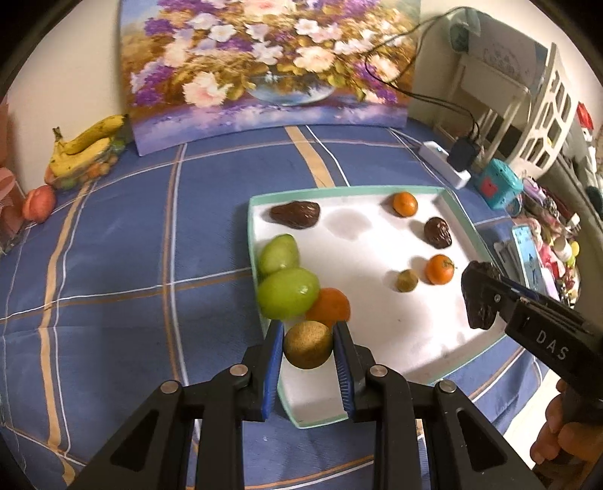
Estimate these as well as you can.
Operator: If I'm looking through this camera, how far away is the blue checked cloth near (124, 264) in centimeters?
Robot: That's 21.6 cm.
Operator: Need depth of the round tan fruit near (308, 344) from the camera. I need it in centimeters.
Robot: Depth: 10.8 cm.
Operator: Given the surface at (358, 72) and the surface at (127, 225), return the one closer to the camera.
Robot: The surface at (127, 225) is closest.
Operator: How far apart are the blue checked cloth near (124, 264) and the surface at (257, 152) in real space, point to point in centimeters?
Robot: It's about 25.6 cm.
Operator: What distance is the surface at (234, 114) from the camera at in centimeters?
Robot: 34.3 cm, roughly.
